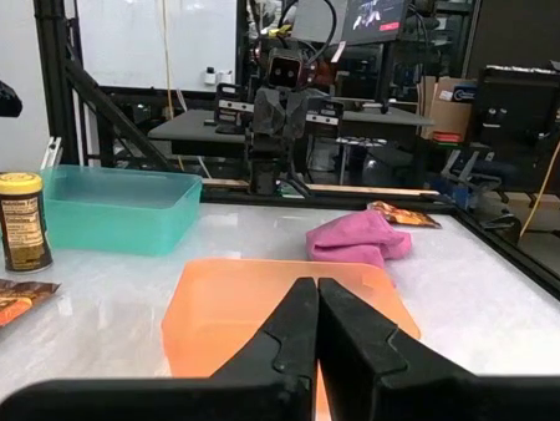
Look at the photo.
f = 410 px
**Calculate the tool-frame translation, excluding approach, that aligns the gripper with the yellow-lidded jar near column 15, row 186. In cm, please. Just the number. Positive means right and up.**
(-28.0, -5.1)

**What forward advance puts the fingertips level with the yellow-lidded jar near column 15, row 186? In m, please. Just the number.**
0.301

